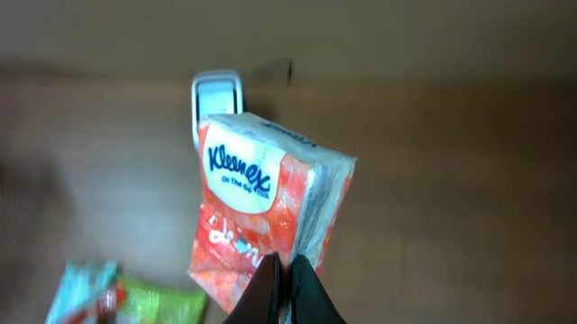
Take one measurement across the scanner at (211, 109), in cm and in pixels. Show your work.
True size ~ 9.2 cm
Opposite edges: (191, 111), (244, 108)
Size in the image = sqrt((244 - 191)**2 + (111 - 108)**2) = 53 px
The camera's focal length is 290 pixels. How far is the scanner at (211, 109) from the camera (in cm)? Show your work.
Distance = focal length * true size / size in the image = 290 * 9.2 / 53 = 50.3 cm
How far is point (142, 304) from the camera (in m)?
0.44
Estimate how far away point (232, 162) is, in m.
0.10
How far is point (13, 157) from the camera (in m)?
0.60
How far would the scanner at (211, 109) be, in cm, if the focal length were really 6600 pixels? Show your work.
Distance = focal length * true size / size in the image = 6600 * 9.2 / 53 = 1145.7 cm
